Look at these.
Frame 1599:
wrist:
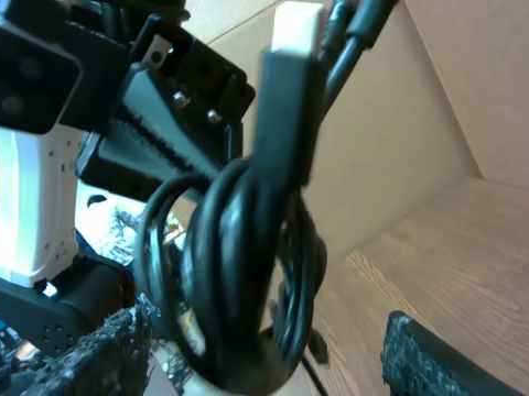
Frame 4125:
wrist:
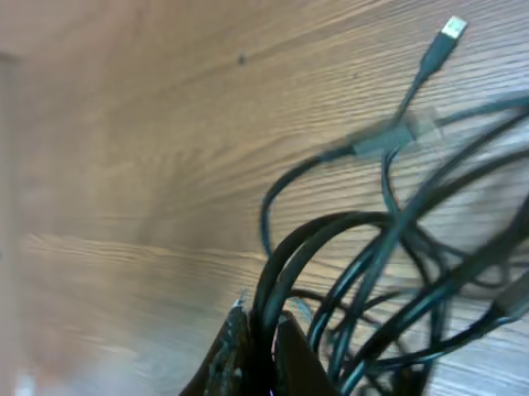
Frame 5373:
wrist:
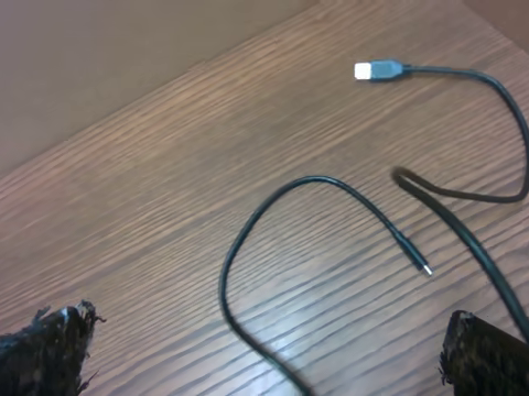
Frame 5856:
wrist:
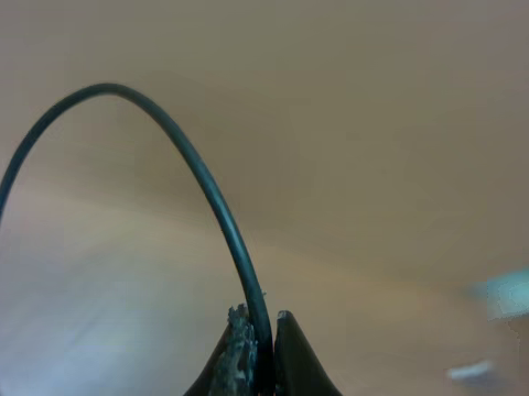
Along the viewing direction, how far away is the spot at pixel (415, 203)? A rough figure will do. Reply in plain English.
It's 38 centimetres away.
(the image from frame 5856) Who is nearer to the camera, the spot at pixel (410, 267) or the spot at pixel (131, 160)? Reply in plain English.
Pretty sure it's the spot at pixel (131, 160).
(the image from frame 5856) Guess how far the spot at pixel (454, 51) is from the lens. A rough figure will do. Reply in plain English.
Estimated at 24 centimetres.
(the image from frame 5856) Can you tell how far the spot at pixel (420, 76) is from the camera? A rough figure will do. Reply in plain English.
The camera is 25 centimetres from the spot at pixel (420, 76).
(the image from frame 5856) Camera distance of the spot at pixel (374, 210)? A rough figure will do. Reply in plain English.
39 centimetres or so.
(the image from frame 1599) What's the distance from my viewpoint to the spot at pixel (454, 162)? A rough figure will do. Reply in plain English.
100 centimetres, roughly.
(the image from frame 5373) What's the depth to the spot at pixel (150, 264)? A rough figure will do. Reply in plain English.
About 30 centimetres.
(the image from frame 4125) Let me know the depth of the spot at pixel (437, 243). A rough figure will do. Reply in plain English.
The camera is 27 centimetres from the spot at pixel (437, 243).
